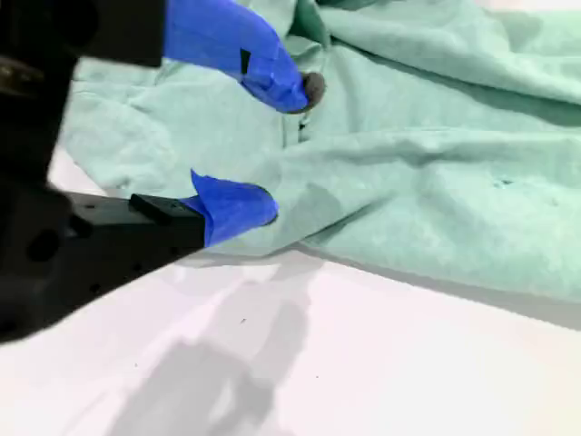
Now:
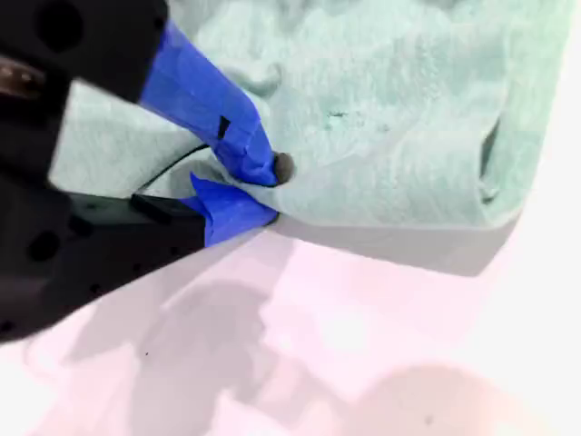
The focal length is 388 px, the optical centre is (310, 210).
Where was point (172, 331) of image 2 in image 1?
[303, 343]
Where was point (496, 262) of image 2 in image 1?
out of view
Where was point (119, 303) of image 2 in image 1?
[246, 314]
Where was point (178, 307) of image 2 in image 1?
[309, 322]
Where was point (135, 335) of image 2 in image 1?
[263, 345]
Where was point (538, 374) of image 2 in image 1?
out of view
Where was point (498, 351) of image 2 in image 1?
out of view
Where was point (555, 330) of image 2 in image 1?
out of view
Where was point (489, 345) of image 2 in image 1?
out of view
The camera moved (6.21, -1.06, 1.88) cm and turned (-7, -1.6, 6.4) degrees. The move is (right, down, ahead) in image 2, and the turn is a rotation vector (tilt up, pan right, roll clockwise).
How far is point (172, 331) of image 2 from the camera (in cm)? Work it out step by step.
In image 1: (303, 343)
Lens distortion: too large to triangulate
Depth by eye ≈ 15.6 cm
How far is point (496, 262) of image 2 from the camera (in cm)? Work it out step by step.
In image 1: out of view, so can't triangulate
Depth by eye ≈ 11.7 cm
